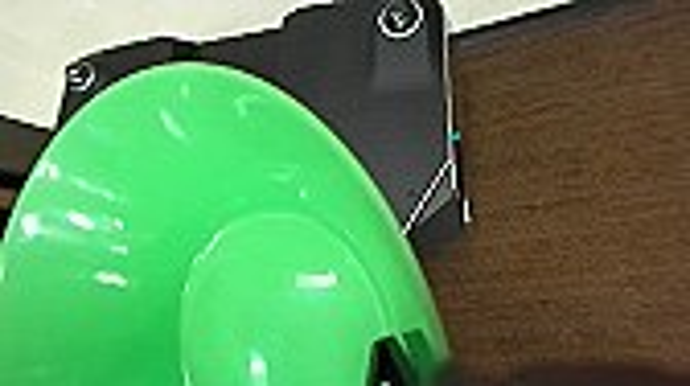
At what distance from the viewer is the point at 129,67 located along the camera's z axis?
0.605 meters

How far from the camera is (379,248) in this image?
5.45 inches

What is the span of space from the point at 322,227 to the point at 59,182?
128 mm

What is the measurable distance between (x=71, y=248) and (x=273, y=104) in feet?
0.423

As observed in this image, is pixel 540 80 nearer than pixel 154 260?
No

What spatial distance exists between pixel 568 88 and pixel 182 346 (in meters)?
0.656

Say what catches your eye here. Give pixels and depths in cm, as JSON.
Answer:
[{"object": "glossy green plastic bowl", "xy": [207, 256], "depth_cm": 19.5}]

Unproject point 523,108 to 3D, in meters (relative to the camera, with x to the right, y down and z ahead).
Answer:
(0.318, -0.149, 0.658)

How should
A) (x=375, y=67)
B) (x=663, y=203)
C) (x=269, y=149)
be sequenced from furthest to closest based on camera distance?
(x=663, y=203) → (x=375, y=67) → (x=269, y=149)

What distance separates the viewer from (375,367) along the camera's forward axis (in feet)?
0.403

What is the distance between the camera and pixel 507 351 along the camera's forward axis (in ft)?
2.059

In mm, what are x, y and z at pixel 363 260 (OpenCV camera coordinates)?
(8, 29, 161)

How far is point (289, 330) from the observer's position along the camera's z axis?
17.5cm

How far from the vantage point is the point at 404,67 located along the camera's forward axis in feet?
1.501

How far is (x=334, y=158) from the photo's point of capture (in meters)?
0.136

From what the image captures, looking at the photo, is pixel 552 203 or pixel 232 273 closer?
pixel 232 273

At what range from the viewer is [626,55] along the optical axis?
0.609 m

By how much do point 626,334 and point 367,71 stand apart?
22.81 inches
